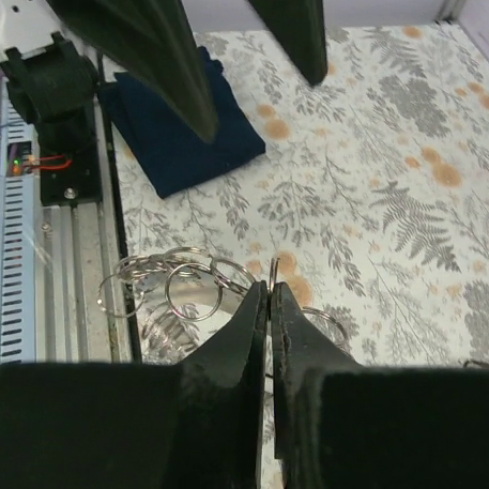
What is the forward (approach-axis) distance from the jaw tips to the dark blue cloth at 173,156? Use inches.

13.7 inches.

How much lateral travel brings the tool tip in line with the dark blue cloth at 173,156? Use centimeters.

13.0 centimeters left.

